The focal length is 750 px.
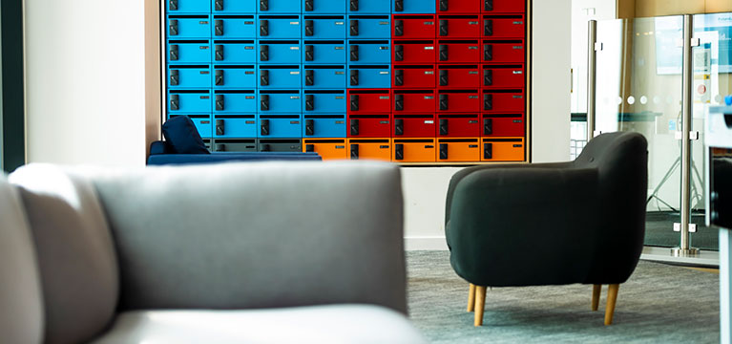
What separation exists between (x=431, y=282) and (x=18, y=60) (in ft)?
8.34

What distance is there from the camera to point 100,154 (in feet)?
13.3

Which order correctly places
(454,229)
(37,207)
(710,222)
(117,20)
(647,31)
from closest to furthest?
(37,207) → (710,222) → (454,229) → (117,20) → (647,31)

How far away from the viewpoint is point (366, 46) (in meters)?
5.70

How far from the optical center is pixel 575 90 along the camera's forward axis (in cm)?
881

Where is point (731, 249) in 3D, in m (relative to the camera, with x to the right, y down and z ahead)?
(1.14, 0.24, 2.36)

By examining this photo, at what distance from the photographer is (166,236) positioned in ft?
4.85

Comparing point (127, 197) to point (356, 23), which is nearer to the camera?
point (127, 197)

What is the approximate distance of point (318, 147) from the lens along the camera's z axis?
575 cm

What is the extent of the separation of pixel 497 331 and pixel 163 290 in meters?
1.82

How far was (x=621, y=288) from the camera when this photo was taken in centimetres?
396

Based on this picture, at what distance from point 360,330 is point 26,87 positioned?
3.38 m

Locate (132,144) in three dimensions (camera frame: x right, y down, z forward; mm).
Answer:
(-1257, -146, 4055)

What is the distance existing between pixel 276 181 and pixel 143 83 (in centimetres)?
281

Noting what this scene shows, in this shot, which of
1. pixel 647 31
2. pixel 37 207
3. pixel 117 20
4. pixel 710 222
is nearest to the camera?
pixel 37 207

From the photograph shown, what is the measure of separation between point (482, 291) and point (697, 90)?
10.0 feet

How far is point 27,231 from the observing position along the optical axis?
121 centimetres

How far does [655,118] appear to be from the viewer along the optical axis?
5410 mm

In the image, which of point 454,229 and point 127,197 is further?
point 454,229

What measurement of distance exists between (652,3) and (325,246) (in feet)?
24.1

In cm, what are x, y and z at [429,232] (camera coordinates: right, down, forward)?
(48, 46, 569)

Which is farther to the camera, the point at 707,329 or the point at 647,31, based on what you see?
the point at 647,31

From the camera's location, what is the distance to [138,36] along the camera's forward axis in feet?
13.3
